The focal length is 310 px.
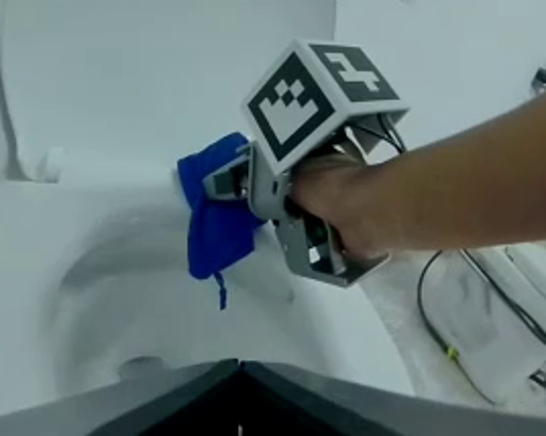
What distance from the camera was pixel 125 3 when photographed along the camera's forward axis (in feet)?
0.807

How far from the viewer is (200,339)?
399 millimetres

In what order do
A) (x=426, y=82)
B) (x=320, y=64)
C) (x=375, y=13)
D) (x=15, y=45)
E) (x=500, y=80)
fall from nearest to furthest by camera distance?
(x=320, y=64) < (x=15, y=45) < (x=375, y=13) < (x=426, y=82) < (x=500, y=80)

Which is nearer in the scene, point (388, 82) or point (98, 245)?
point (388, 82)

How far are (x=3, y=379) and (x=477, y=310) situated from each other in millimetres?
1243

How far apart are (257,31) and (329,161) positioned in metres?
0.223

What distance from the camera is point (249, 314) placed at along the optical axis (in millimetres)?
377

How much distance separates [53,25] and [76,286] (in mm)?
273

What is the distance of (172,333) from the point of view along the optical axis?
401 mm

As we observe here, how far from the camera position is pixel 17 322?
0.155 m

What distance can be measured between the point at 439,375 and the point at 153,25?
116.0cm

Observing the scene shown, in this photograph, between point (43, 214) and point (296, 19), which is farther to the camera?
point (296, 19)

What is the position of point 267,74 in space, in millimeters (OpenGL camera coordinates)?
(-2, 94, -191)

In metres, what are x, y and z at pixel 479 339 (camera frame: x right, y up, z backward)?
(0.720, -0.416, -0.940)

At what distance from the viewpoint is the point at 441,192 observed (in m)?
0.160

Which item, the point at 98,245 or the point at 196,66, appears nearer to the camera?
the point at 98,245

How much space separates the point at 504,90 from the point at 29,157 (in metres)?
1.563

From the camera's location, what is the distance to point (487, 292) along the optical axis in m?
0.963

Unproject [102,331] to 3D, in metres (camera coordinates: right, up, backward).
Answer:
(-0.215, -0.148, -0.346)

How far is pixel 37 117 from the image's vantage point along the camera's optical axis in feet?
0.808

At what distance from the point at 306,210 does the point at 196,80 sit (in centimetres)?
21.4

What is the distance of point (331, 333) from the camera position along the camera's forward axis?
0.902ft

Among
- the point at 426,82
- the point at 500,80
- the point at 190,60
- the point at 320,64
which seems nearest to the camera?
the point at 320,64
